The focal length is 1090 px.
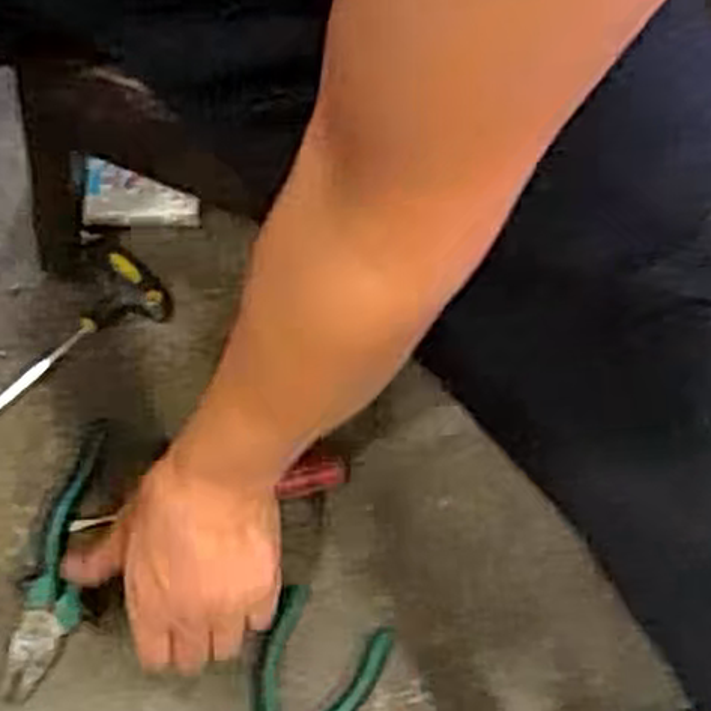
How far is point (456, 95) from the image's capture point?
31.6 centimetres

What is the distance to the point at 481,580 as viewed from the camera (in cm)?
74.2

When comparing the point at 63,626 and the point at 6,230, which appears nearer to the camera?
the point at 63,626

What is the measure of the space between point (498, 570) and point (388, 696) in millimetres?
115

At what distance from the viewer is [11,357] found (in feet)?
2.506

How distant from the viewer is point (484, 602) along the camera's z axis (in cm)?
73.8

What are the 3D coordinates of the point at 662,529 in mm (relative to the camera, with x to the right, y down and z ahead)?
(127, 73, 468)

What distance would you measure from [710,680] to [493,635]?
0.274 m

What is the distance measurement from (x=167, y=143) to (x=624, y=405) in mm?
309

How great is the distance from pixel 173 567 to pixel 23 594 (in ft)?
0.558

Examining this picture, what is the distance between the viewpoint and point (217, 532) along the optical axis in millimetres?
587

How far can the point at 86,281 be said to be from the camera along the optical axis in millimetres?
782

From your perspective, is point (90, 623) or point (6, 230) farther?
point (6, 230)

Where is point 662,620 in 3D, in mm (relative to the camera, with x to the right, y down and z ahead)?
(134, 116, 488)

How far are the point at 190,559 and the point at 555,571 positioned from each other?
281mm

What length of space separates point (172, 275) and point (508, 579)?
323mm

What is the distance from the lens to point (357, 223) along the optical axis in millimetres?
371

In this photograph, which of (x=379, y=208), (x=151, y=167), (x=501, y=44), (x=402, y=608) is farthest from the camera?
(x=402, y=608)

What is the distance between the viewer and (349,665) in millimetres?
708

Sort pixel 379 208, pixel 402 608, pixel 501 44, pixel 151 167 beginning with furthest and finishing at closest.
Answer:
pixel 402 608 > pixel 151 167 > pixel 379 208 > pixel 501 44

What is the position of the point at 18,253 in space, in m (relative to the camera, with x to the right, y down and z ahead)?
(-0.247, -0.075, 0.792)

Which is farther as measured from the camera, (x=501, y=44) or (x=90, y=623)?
(x=90, y=623)

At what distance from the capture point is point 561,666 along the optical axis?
0.727 meters
